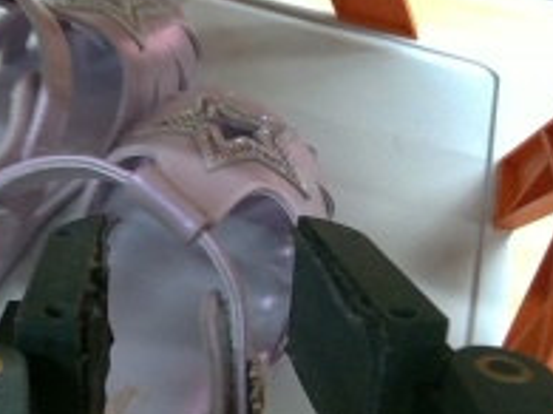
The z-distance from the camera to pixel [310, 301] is 0.10 meters.
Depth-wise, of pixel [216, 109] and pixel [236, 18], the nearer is pixel [216, 109].
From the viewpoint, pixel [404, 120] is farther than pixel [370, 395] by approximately 0.19 meters.
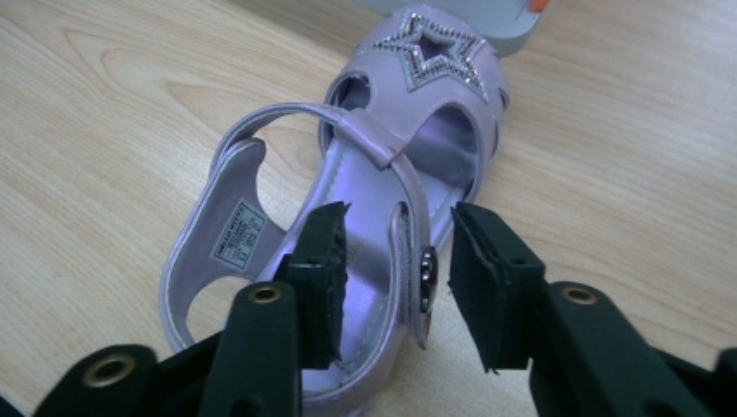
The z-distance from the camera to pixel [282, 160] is 0.17 meters.
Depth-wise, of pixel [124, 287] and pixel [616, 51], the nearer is pixel [124, 287].
